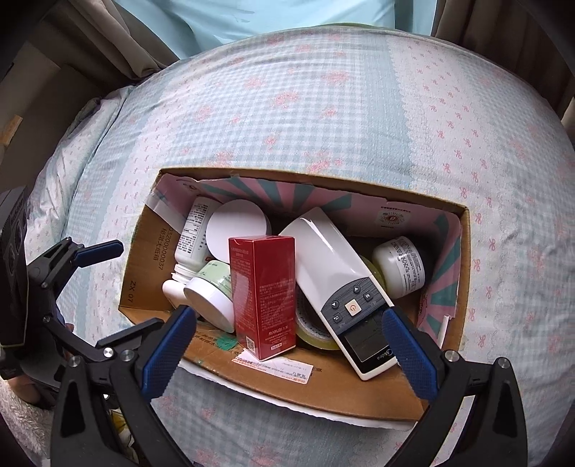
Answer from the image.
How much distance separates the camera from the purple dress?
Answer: No purple dress in view, so I can't say.
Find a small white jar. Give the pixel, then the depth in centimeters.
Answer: (x=399, y=268), 16.9 centimetres
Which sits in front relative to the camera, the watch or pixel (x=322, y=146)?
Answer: This image doesn't seem to have a watch in it.
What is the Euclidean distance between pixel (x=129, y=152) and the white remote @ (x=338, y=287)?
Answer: roughly 56.8 centimetres
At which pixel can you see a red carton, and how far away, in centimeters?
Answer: (x=264, y=295), 16.9 centimetres
